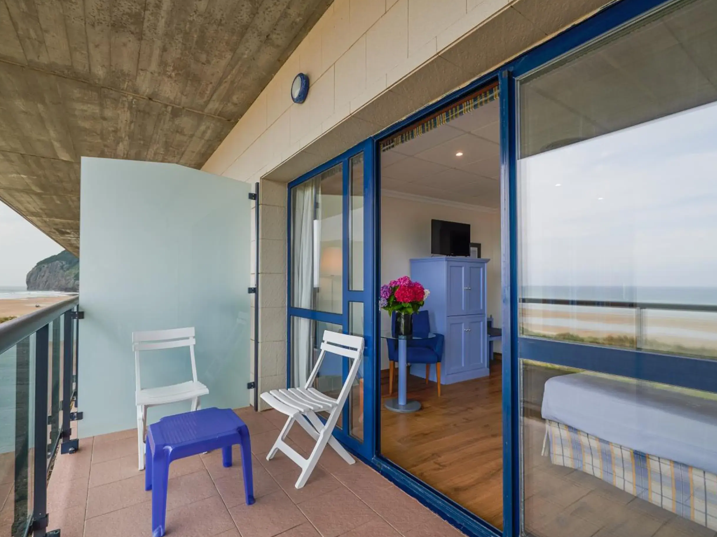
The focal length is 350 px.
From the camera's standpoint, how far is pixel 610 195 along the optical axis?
1373mm

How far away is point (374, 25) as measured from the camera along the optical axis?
2.00 meters

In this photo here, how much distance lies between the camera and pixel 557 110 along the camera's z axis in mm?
1543

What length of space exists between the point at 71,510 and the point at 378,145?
2861 mm

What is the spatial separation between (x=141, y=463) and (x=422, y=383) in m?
3.39

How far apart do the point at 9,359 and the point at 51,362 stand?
0.92 meters

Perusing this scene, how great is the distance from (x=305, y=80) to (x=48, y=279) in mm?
6866

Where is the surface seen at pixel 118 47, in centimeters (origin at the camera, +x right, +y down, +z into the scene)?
(-180, -166, 251)

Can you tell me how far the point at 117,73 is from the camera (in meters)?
2.82

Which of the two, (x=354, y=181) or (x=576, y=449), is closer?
(x=576, y=449)

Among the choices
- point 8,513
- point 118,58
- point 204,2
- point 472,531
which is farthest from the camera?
point 118,58

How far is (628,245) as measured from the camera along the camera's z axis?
1326mm

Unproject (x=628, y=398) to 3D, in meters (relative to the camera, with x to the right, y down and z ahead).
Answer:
(0.93, 0.45, 1.32)

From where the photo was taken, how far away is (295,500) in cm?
197

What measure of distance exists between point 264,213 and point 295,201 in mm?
335

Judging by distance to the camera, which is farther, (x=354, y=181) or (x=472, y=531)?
(x=354, y=181)

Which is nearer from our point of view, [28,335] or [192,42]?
[28,335]

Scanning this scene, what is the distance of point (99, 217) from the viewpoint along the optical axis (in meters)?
2.72

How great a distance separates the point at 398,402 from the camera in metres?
3.73

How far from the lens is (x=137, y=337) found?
2603mm

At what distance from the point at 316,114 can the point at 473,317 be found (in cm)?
365

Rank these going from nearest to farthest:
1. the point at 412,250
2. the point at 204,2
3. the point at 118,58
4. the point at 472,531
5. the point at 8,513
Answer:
1. the point at 8,513
2. the point at 472,531
3. the point at 204,2
4. the point at 118,58
5. the point at 412,250

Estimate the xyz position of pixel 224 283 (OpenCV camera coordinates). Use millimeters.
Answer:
(-1311, 146, 3300)
